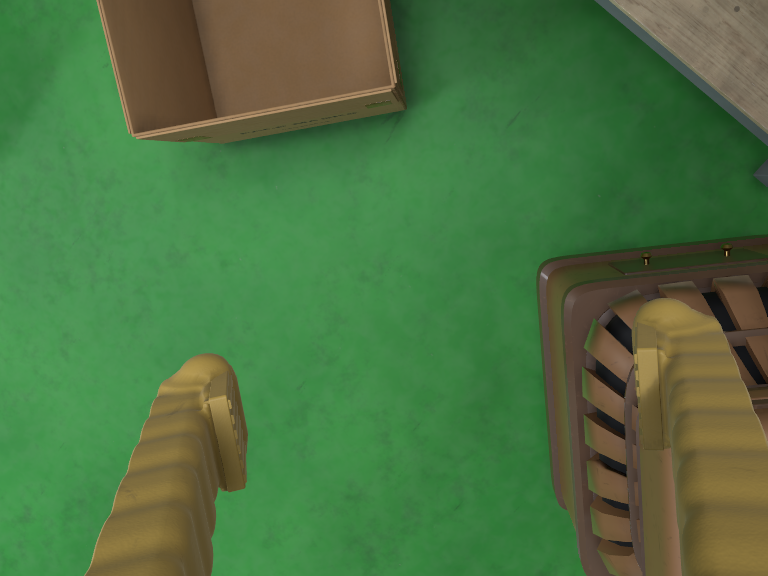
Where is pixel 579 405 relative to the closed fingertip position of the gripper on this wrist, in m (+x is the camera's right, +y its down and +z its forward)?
(0.325, 0.172, 0.861)

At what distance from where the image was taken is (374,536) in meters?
1.555

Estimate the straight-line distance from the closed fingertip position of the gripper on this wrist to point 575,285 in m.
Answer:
0.900

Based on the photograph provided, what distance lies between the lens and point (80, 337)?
151.0cm

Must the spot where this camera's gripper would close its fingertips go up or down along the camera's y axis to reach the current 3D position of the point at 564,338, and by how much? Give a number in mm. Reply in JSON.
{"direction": "down", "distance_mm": 54}

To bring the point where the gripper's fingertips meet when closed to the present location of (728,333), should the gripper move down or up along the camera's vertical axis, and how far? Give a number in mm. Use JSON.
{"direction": "down", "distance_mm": 34}

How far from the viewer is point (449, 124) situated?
4.401 feet

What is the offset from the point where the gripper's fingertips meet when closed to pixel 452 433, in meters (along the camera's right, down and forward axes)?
(0.145, 0.313, 1.253)

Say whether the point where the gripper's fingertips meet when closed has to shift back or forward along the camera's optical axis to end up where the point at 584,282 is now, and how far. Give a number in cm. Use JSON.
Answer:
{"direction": "forward", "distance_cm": 84.3}

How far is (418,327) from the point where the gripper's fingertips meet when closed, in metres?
1.210

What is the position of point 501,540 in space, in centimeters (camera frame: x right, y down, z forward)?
(28.8, 61.9, 153.0)

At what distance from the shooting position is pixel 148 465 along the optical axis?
0.158 meters

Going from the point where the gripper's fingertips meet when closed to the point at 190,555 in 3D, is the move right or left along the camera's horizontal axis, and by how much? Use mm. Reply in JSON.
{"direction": "left", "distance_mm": 57}

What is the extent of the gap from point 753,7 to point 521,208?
0.540m

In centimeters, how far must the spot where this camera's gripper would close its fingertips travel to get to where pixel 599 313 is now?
89.6

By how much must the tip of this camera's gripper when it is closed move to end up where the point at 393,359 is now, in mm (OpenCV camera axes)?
(5, 134, 1227)

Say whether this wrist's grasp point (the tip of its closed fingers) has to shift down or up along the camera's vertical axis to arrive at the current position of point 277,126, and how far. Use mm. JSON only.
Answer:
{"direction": "up", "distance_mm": 347}

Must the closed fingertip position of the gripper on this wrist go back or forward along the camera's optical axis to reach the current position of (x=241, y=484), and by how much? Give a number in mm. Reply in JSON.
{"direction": "back", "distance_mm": 30}

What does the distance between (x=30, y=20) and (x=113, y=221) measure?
1.522ft

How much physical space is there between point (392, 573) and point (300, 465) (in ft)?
1.198
